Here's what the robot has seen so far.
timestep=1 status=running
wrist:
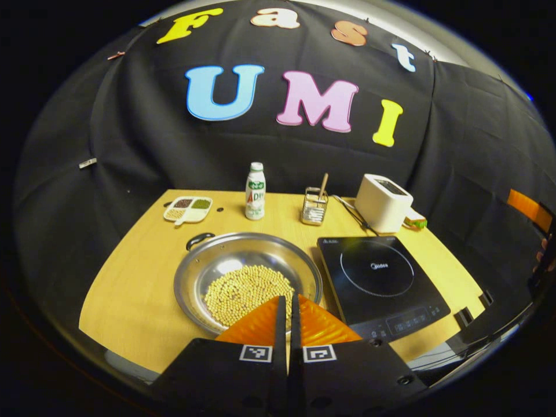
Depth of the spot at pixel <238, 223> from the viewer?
In camera coordinates, the spot at pixel <238, 223> has a depth of 59.1 centimetres.
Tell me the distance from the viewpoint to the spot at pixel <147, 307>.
The spot at pixel <147, 307> has a depth from the camera of 26.3 centimetres.
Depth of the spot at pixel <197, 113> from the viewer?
In this image, the depth of the spot at pixel <197, 113> is roughly 64.9 centimetres.
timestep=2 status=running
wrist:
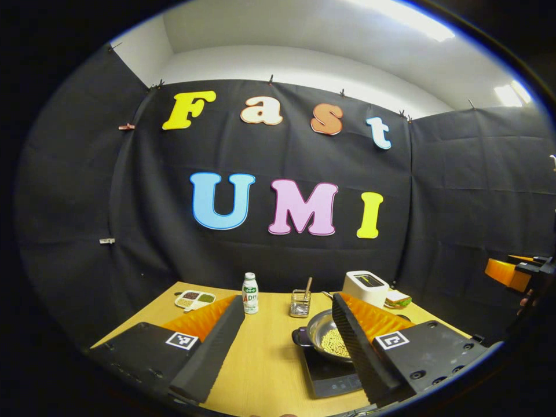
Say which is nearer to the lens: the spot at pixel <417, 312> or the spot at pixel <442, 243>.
Of the spot at pixel <442, 243> and the spot at pixel <417, 312>, the one nearer the lens is the spot at pixel <417, 312>.
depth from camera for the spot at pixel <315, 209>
From the viewpoint of this photo, the spot at pixel <315, 209> is 99.9 centimetres away.
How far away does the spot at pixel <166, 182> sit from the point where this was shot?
The spot at pixel <166, 182> is at a depth of 87.3 centimetres.
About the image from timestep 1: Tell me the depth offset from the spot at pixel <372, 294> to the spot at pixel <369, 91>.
Behind the spot at pixel <372, 294>, at a greater camera distance, sits the spot at pixel <369, 91>, by 39.0 centimetres.
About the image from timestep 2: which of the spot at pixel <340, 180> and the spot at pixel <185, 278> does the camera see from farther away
Between the spot at pixel <185, 278> and the spot at pixel <340, 180>, the one that lies farther from the camera is the spot at pixel <340, 180>.
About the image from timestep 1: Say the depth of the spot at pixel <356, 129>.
The depth at the spot at pixel <356, 129> is 80.0 centimetres.
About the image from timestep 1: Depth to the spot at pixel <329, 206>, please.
Measured from the camera, the spot at pixel <329, 206> is 75.7 centimetres away.
